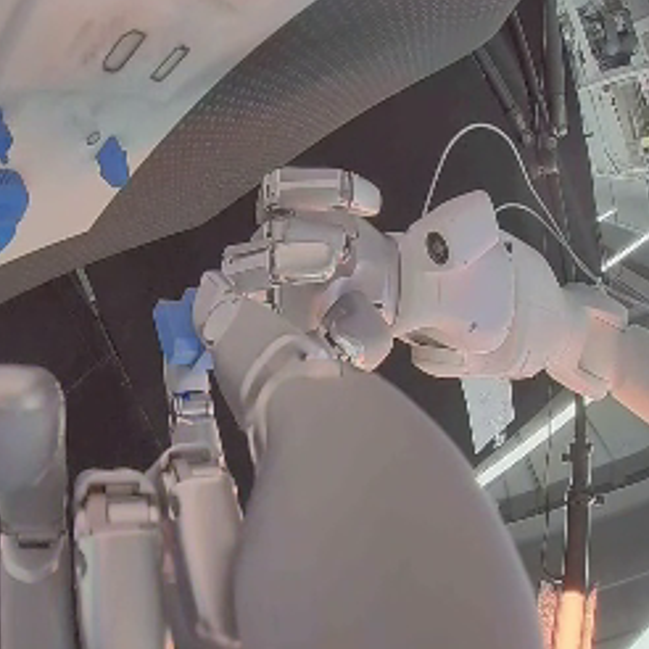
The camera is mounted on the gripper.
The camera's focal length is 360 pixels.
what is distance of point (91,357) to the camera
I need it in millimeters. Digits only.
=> 826
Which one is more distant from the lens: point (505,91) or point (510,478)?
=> point (510,478)
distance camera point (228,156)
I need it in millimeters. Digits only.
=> 441
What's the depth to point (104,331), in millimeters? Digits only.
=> 885
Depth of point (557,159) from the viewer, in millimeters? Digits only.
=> 581
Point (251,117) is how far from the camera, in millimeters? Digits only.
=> 363
